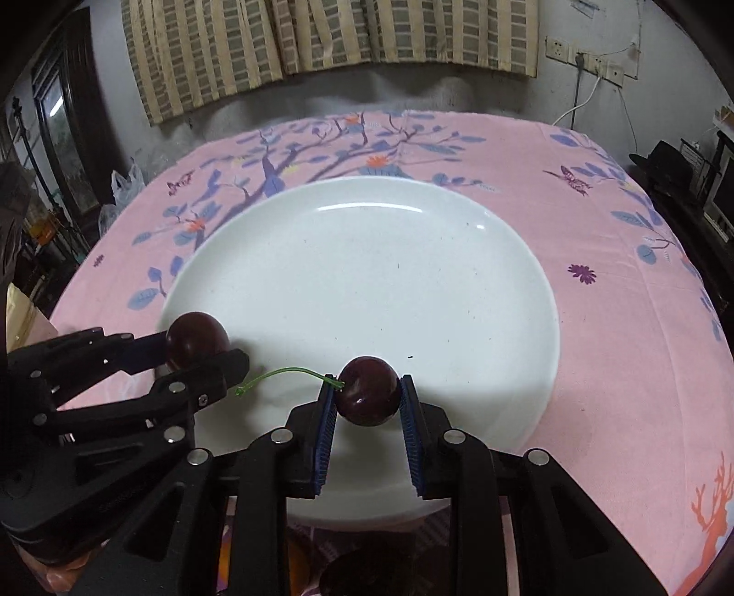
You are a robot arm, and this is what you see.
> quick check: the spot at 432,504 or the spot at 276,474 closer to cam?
The spot at 276,474
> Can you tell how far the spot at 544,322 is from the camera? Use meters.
0.140 meters
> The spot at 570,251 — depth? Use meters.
0.200 meters
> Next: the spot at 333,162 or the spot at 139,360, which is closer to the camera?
The spot at 139,360
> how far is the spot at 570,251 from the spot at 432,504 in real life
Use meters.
0.230 meters
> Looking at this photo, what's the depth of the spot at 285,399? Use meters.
0.152 meters
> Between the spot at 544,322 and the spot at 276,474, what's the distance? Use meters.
0.152 meters
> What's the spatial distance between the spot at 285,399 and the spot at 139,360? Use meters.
0.087 meters
